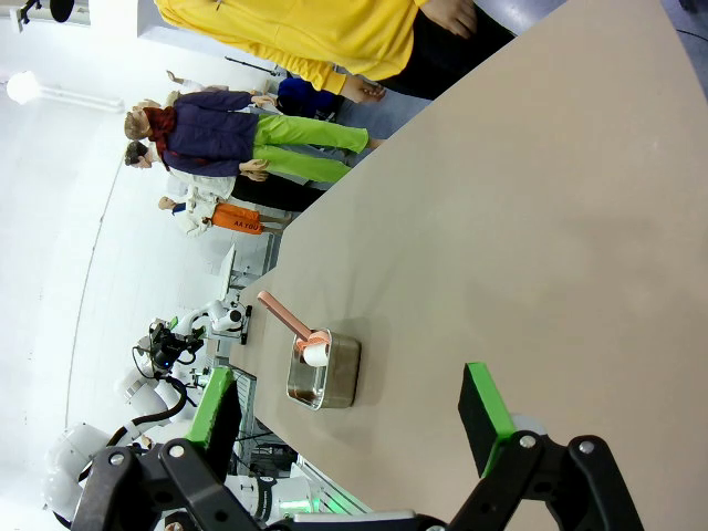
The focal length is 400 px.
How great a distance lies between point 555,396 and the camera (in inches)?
11.35

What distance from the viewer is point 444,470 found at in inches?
14.90

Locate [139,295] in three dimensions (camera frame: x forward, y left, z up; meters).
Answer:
(4.232, 2.512, -0.270)

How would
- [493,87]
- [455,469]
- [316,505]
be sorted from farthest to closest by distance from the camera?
1. [316,505]
2. [493,87]
3. [455,469]

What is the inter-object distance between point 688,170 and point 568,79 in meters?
0.18

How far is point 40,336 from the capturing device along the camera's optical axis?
141.84 inches

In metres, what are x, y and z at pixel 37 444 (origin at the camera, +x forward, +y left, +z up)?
(3.352, 3.759, -2.025)

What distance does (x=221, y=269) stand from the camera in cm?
455.8

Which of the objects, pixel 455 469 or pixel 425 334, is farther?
pixel 425 334

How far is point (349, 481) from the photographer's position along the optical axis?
21.35 inches

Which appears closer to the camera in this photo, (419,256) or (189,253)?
(419,256)

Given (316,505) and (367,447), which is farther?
(316,505)

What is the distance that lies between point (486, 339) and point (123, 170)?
16.746 feet

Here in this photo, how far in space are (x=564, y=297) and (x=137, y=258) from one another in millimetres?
4822

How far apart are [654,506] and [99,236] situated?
5100 mm

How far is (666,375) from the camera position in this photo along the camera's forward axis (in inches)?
8.10

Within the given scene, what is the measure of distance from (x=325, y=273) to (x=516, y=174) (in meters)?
0.51

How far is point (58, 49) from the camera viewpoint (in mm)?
3345

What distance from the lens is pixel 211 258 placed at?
4.67m

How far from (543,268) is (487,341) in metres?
0.09

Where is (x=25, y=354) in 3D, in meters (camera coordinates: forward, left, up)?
(3.479, 3.828, -0.951)

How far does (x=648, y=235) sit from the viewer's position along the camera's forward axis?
0.792 feet

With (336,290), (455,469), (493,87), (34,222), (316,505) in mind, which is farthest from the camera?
(34,222)
